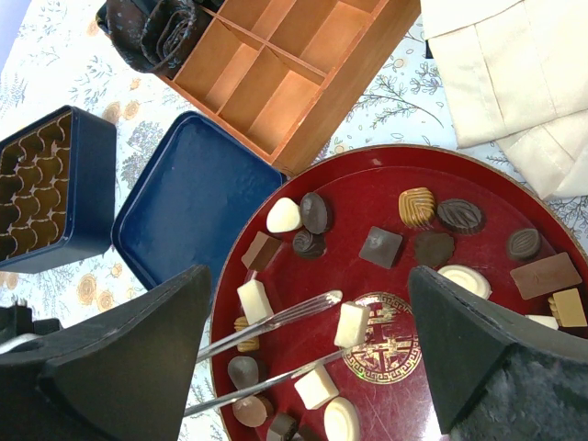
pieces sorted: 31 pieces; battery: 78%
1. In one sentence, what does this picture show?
A pair of metal tongs holds a cream-coloured piece over a round red tray of assorted chocolates, with a wooden compartment box, a dark blue tray and cream fabric nearby on a patterned cloth.
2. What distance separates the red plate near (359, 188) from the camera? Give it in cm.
The red plate near (359, 188) sits about 34.2 cm away.
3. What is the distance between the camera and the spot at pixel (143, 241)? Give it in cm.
Somewhere near 46.9 cm.
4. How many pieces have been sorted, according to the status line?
31 pieces
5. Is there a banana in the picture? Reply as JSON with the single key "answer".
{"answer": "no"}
